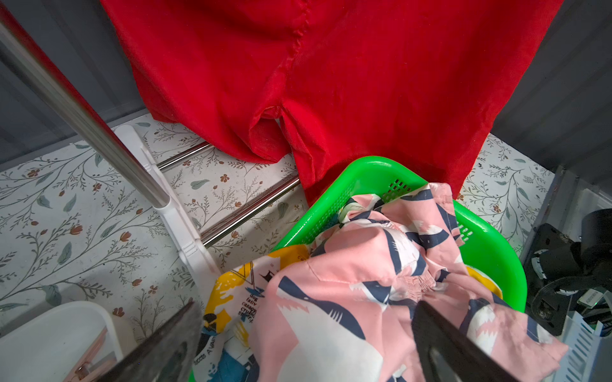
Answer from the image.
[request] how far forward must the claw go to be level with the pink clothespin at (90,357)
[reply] 79 mm
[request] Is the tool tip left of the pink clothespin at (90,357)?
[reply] no
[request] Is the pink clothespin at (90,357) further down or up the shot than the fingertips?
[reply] down
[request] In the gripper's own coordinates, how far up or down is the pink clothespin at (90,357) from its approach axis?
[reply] down by 189 mm
